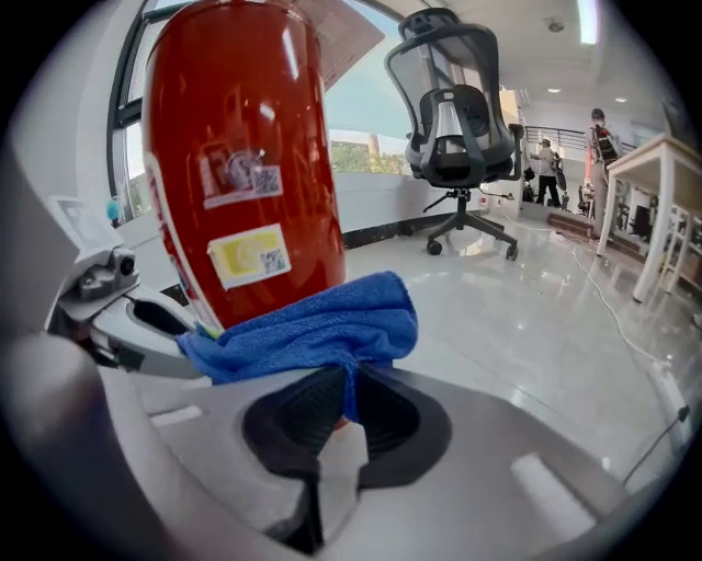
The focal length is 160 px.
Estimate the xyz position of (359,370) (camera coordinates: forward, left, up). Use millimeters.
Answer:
(91, -5, -54)

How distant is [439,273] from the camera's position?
1.751 feet

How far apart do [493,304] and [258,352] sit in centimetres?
50.2

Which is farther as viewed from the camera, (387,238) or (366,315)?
(387,238)

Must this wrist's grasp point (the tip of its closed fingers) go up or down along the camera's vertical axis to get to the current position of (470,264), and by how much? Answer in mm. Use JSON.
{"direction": "up", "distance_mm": 114}

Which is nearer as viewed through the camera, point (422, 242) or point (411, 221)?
point (422, 242)

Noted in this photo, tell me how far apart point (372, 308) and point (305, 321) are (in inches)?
1.71

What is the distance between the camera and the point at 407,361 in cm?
26.3

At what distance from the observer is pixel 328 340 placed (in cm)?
9.9

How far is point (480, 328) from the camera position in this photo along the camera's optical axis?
11.56 inches

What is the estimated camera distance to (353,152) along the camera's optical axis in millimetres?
1011

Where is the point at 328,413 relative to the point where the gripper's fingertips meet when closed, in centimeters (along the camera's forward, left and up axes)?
(-2.5, 0.7, -2.6)

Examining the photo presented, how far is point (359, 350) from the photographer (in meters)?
0.101

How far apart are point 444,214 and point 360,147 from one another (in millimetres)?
868

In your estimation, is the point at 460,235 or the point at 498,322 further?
the point at 460,235

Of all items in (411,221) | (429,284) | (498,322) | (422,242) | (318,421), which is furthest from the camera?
(411,221)

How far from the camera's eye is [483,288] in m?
0.418

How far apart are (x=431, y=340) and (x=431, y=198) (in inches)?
45.89

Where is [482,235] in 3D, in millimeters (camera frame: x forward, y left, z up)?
(953, -904, 314)

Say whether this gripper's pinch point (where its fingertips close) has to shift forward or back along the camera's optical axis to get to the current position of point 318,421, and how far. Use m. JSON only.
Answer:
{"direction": "back", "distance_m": 0.032}

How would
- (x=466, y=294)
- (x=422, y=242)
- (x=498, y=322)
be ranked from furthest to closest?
(x=422, y=242), (x=466, y=294), (x=498, y=322)

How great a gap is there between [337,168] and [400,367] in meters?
1.180

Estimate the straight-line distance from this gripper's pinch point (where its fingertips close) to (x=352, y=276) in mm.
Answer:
476

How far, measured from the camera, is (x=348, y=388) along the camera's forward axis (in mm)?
95

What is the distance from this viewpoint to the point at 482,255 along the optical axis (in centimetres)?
63.3

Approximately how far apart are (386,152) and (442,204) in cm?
62.8

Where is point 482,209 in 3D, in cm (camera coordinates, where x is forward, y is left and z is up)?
(167.3, -164.2, 88.7)
